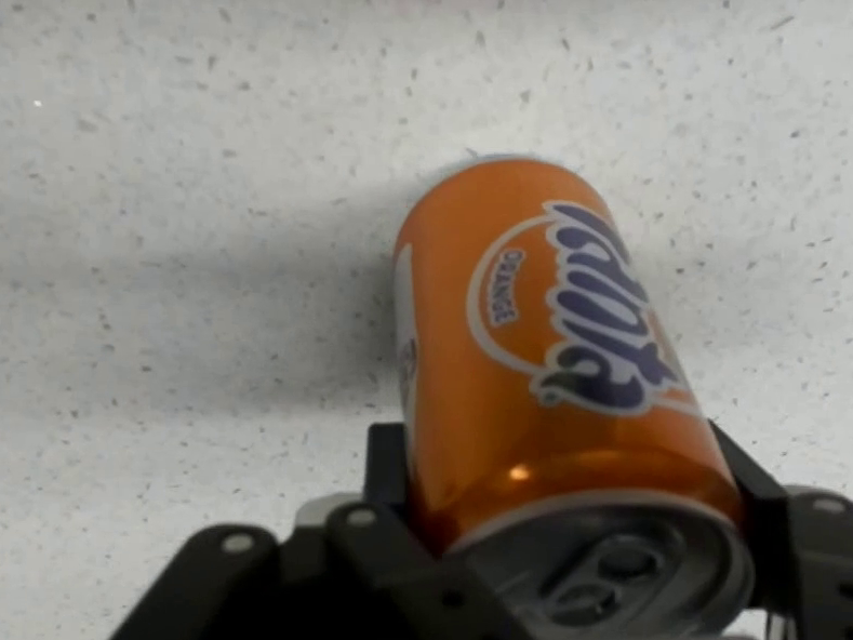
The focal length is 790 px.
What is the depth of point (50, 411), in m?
0.236
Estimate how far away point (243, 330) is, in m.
0.219
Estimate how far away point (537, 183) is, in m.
0.179
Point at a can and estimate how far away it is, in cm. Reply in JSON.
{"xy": [575, 493], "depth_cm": 12.2}
